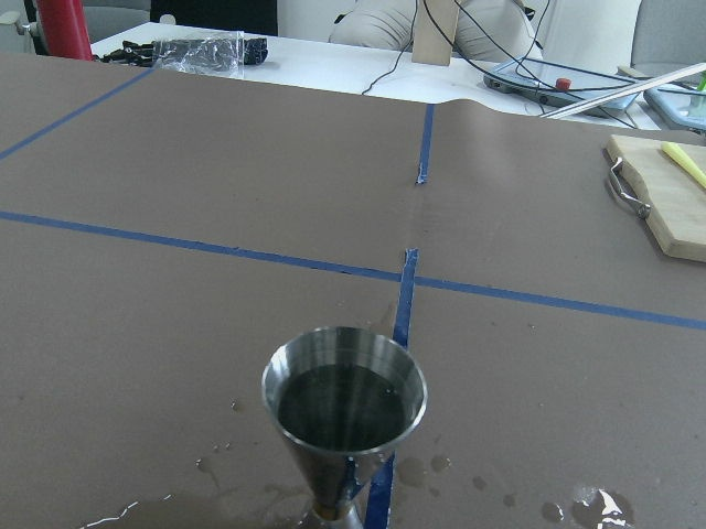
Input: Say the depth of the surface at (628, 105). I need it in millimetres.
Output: Roughly 1014 mm from the viewpoint.
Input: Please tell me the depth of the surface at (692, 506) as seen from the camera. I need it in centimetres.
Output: Roughly 25.2 cm.
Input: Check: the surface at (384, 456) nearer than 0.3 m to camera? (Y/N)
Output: Y.
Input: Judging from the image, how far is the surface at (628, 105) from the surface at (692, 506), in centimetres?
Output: It's about 95.7 cm.
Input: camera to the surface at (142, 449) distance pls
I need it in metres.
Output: Somewhere near 0.256 m.
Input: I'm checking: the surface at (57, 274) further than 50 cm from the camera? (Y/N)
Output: N.
